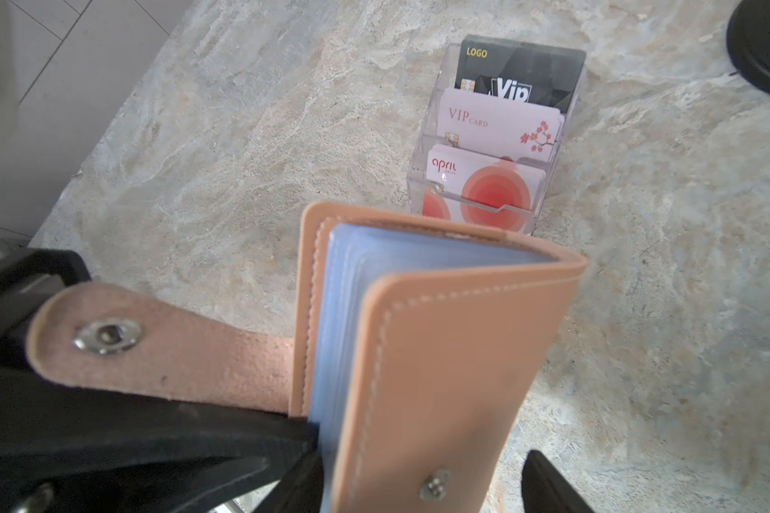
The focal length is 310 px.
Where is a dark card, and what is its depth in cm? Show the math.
Pixel: (517, 70)
Edges: (460, 55), (577, 83)
Span in the image = sqrt((577 - 460)**2 + (83 - 55)**2) = 120 px
True span ~ 8.7 cm
Distance = focal length * true span / span in the image = 310 * 8.7 / 120 = 22.5 cm
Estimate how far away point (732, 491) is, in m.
0.21
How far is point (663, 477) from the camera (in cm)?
21.5
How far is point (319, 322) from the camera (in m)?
0.08
